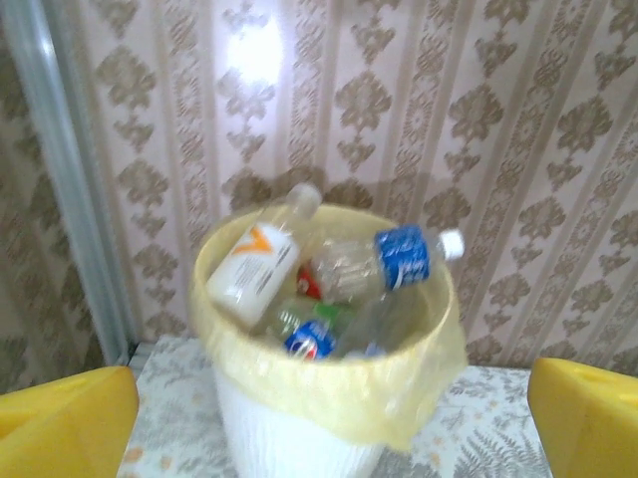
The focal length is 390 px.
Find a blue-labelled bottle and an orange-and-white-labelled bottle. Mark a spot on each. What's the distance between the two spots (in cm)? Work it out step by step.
Blue-labelled bottle: at (384, 261), depth ≈ 39.7 cm
Orange-and-white-labelled bottle: at (254, 274), depth ≈ 38.4 cm
Offset in the image plane ≈ 13.0 cm
Depth offset = 39.7 - 38.4 = 1.3 cm
Straight-line distance = sqrt(offset in the image plane^2 + depth offset^2) = sqrt(13.0^2 + 1.3^2) = 13.1 cm
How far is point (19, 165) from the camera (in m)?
0.422
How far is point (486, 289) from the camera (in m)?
0.627
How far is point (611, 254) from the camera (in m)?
0.589
